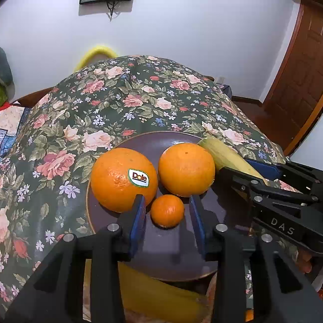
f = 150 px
Between the small mandarin located at [167, 210] and the dark purple plate located at [163, 251], the distance is 4 cm.
The true width of the small mandarin located at [167, 210] is 3 cm.
